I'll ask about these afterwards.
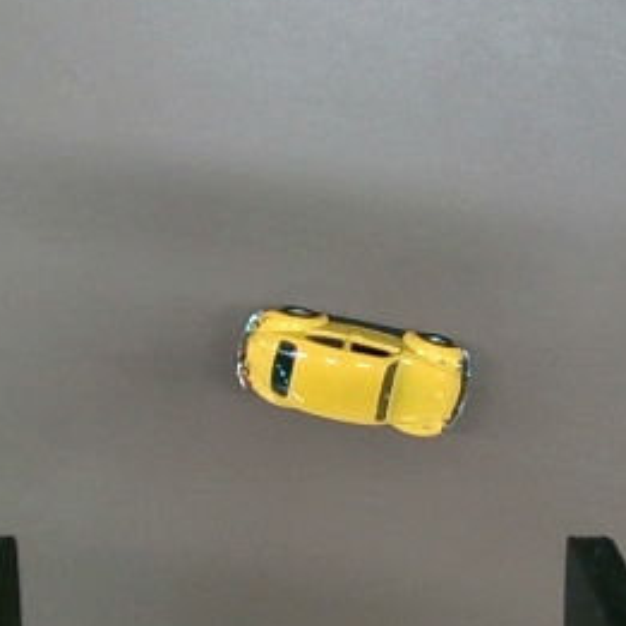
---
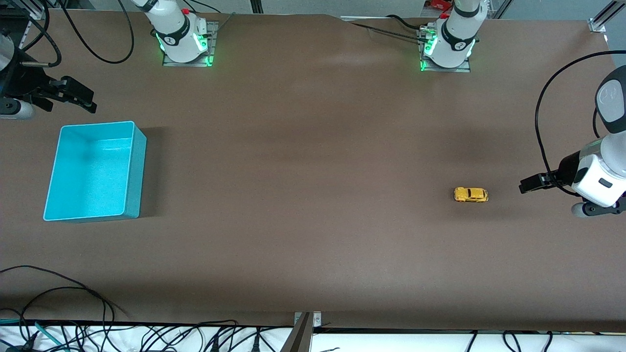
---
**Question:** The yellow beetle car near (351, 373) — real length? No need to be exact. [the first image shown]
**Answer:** Probably 11cm.

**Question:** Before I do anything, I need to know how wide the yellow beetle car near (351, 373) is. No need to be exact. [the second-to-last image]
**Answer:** It's about 5cm across.

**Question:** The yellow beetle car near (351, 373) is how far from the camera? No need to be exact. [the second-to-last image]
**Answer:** It's about 43cm away.

